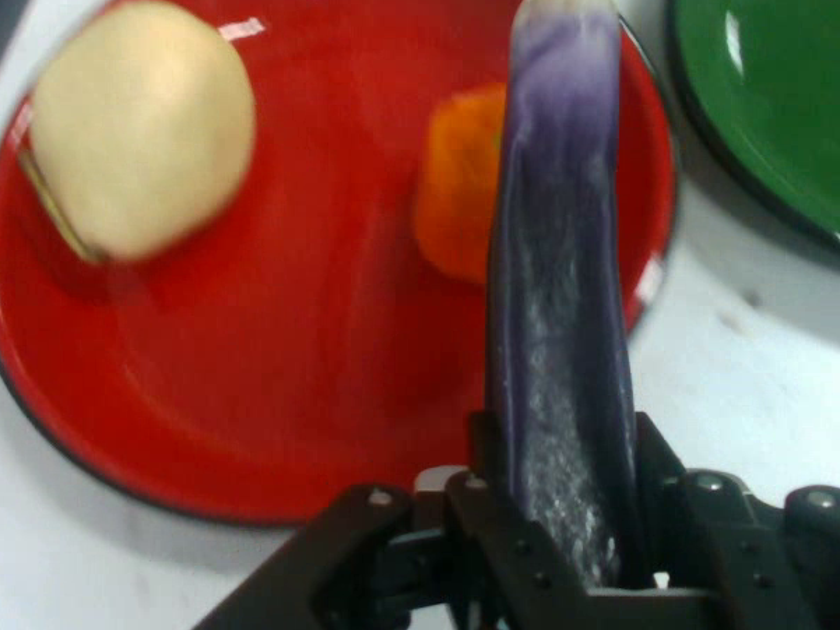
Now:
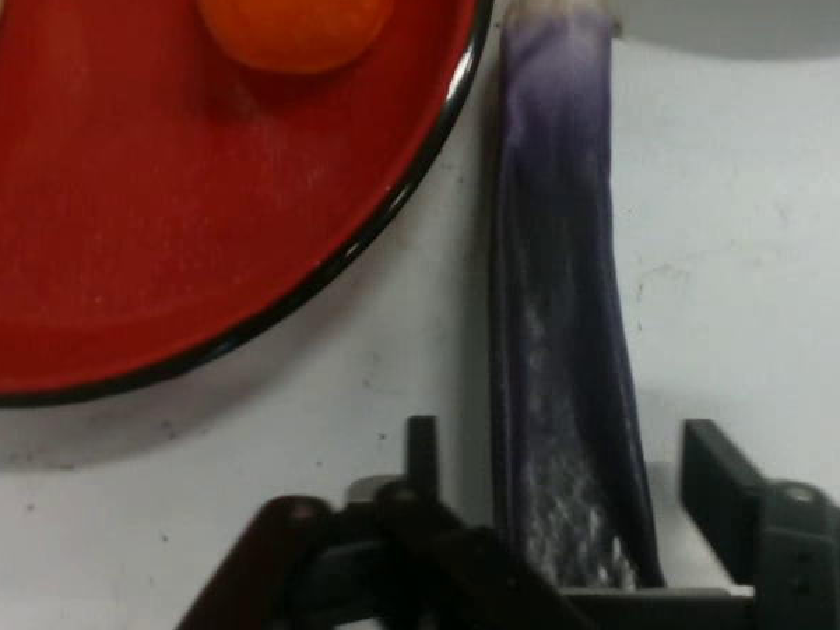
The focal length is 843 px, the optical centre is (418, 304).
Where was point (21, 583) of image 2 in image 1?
out of view
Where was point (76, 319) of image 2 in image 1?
[257, 449]
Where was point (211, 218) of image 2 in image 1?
[385, 386]
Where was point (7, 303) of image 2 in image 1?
[202, 423]
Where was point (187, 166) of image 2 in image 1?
[372, 337]
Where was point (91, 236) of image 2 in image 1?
[281, 379]
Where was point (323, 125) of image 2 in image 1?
hidden
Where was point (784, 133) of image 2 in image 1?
out of view
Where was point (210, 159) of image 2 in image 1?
[392, 335]
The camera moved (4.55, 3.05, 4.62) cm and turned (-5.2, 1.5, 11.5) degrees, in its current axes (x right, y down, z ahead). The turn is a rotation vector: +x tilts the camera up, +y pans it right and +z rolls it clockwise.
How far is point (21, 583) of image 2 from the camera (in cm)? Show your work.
In image 1: out of view, so can't triangulate
Depth by eye ≈ 23.8 cm
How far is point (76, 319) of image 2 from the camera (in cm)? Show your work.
In image 1: (257, 449)
Lens distortion: small
Corrected for the turn = (257, 449) rotated by (5.2, -1.5, -11.5) degrees = (261, 403)
Disparity in x = 261 − 76 = 185 px
Pixels from centre = 261 − 418 = -157 px
Depth = (focal length × move right − pixels from centre × move ahead) ÷ disparity = (843 × 4.55 − (-157) × 4.62) ÷ 185 = (3835.65 − (-725.34)) ÷ 185 = 4560.99 ÷ 185 = 24.7 cm
